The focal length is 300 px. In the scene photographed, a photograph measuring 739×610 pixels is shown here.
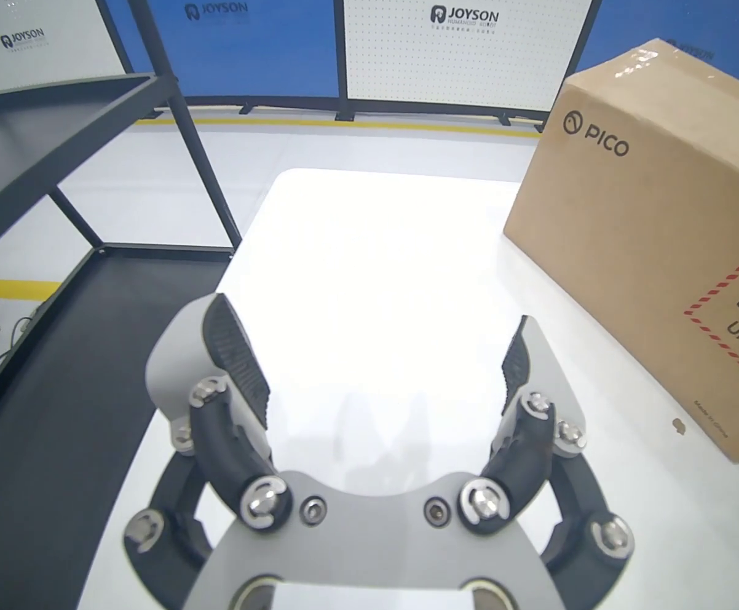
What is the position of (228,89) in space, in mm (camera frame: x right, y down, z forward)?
(-986, -1501, 1986)

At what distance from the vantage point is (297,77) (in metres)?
1.93

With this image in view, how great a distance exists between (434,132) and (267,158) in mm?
1137

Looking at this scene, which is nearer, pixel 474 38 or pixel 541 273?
pixel 541 273

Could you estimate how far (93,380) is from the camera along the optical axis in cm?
49.8

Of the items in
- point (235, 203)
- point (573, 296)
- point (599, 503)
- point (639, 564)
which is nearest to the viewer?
point (599, 503)

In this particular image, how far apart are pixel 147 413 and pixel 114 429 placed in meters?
0.05

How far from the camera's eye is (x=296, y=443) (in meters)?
0.21

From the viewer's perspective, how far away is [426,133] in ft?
6.51

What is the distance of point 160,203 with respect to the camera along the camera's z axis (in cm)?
144.0

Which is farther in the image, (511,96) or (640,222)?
(511,96)

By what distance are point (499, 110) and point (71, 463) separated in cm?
270.5

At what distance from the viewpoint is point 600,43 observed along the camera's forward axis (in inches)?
65.27

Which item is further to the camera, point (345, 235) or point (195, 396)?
point (345, 235)

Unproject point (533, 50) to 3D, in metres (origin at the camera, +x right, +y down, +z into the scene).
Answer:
(1.047, -1.634, 1.746)

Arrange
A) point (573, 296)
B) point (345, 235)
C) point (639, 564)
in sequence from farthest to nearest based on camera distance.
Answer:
1. point (345, 235)
2. point (573, 296)
3. point (639, 564)

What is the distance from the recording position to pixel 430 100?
202.5 centimetres

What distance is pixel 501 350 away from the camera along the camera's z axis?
0.26 m

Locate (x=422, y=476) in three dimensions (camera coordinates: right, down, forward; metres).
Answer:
(0.037, 0.121, 0.202)

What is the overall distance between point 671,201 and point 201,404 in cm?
30.0

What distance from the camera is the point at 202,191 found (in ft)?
4.93

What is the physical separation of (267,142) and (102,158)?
39.35 inches

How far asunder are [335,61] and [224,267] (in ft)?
6.32
